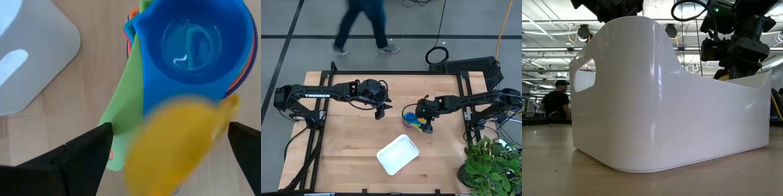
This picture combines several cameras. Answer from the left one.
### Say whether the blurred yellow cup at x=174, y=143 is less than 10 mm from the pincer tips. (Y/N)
N

